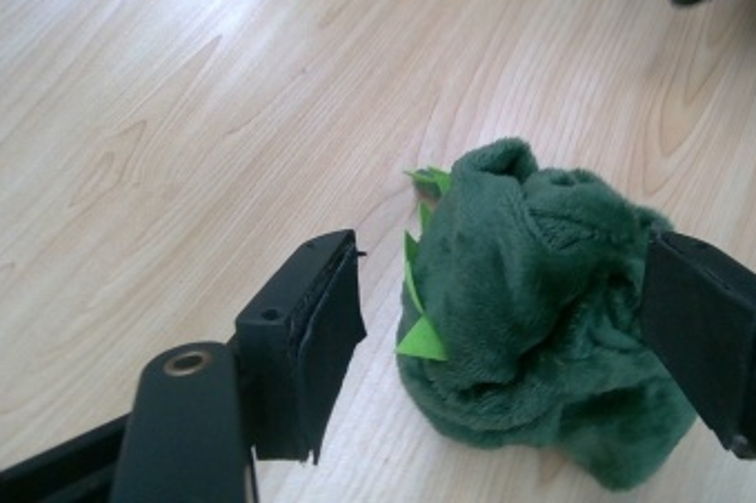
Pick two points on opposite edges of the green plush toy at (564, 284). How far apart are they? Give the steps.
Actual size ≈ 9.9 cm
Edges: (516, 443), (597, 177)
Size in the image = √((597 − 516)² + (443 − 177)²) = 278 px
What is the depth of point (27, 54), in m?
0.297
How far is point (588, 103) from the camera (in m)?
0.280
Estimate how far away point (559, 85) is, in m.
0.285
